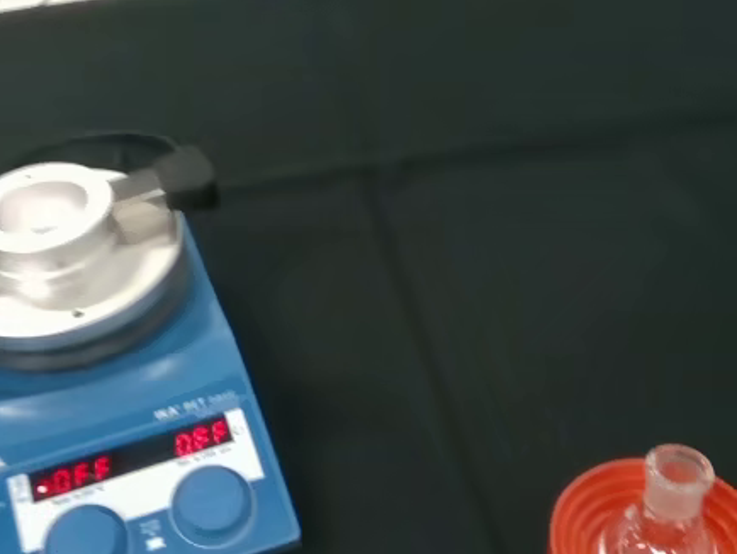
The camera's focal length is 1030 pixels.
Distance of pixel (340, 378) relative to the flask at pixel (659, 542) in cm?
21.8

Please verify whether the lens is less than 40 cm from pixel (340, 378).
no

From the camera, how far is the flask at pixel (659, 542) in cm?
44.5

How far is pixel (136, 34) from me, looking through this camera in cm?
92.2

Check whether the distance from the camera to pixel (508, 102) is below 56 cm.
no

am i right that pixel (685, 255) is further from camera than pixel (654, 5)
no

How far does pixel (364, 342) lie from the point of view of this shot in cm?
62.6

